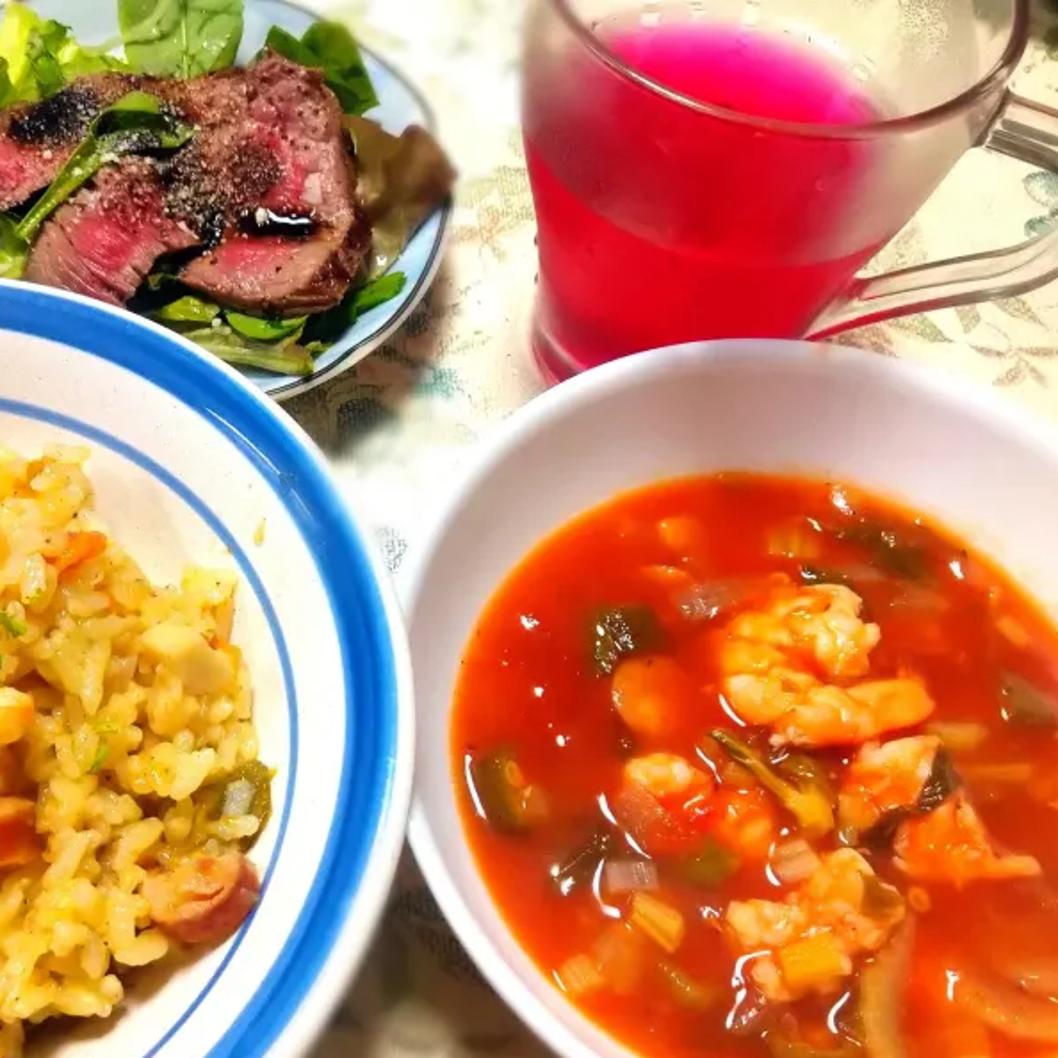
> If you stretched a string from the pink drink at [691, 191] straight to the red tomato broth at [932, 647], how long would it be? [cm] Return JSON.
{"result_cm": 8.9}
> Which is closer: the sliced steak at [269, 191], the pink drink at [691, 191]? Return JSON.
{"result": "pink drink"}
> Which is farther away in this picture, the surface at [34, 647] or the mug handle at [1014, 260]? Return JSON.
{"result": "mug handle at [1014, 260]"}
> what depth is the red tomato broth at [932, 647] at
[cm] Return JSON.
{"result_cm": 27.5}
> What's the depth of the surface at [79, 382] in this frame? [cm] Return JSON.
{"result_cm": 26.4}
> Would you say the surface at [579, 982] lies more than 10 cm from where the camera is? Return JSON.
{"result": true}
